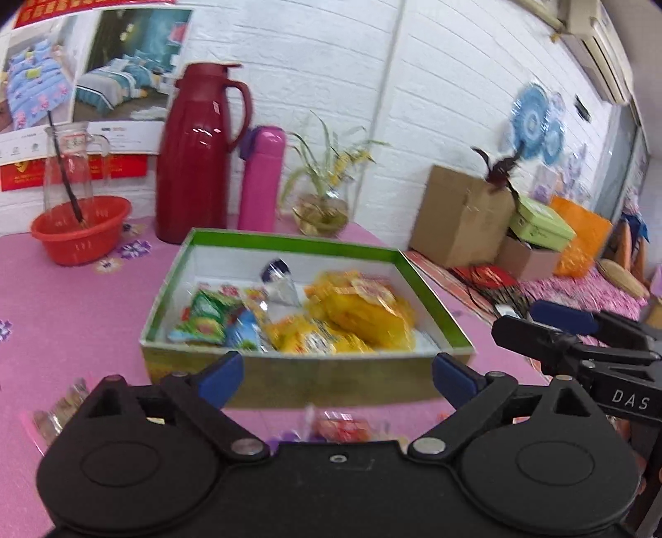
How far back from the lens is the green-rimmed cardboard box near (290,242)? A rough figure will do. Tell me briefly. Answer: About 382 millimeters from the camera.
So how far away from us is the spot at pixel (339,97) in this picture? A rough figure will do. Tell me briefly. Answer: Somewhere near 562 millimeters.
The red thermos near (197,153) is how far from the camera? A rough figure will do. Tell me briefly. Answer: 403 millimeters or so.
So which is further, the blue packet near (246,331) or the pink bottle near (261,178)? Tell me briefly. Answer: The pink bottle, I'd say.
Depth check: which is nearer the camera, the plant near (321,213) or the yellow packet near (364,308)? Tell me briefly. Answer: The yellow packet is closest.
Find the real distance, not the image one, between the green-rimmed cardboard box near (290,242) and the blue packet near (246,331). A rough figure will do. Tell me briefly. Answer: Approximately 172 millimeters.
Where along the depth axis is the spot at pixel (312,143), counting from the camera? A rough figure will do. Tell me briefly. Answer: About 596 millimeters from the camera.
